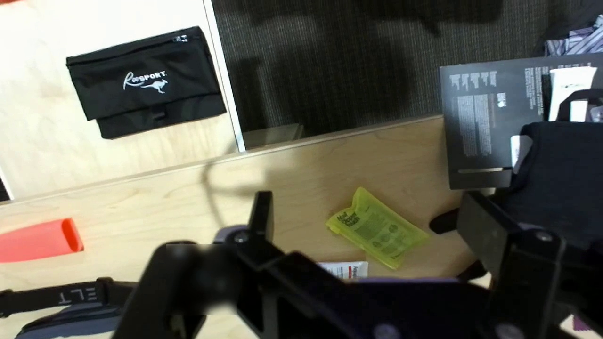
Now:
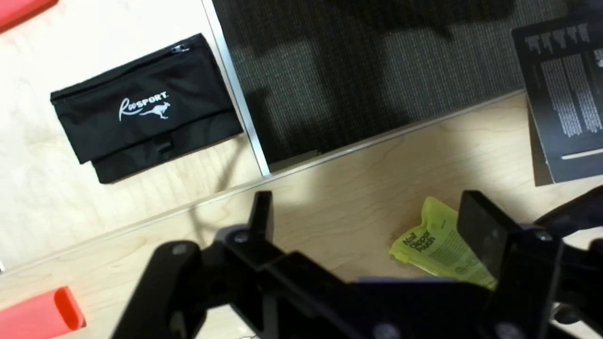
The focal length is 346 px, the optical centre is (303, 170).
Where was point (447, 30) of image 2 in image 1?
[436, 26]
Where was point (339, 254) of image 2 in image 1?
[288, 220]
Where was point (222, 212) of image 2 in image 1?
[203, 176]
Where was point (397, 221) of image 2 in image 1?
[335, 201]
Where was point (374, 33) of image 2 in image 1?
[368, 19]
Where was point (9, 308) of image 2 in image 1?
[23, 230]
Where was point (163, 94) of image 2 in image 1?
[162, 73]
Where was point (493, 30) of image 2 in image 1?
[478, 33]
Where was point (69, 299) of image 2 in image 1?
[72, 228]
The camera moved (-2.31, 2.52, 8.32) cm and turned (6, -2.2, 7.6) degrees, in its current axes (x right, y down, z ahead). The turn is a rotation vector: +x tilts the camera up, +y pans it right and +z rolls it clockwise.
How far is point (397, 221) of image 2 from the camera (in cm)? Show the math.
Same point in image 1: (335, 201)
Lens distortion: small
Without the rotation = (335, 201) rotated by (-6, 2.2, -7.6) degrees = (355, 233)
Shift in x = 355 - 397 = -42 px
Pixels from centre = 355 - 303 = 52 px
Depth = (focal length * move right - pixels from centre * move ahead) / shift = (346 * (-2.31) - 52 * 8.32) / (-42) = (-799.26 - 432.64) / (-42) = -1231.9 / (-42) = 29.3 cm
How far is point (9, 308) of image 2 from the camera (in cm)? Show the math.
Same point in image 1: (23, 230)
Lens distortion: small
Without the rotation = (23, 230) rotated by (-6, 2.2, -7.6) degrees = (49, 302)
Shift in x = 49 - 9 = 40 px
Pixels from centre = 49 - 303 = -254 px
Depth = (focal length * move right - pixels from centre * move ahead) / shift = (346 * (-2.31) - (-254) * 8.32) / 40 = (-799.26 - (-2113.28)) / 40 = 1314.02 / 40 = 32.9 cm
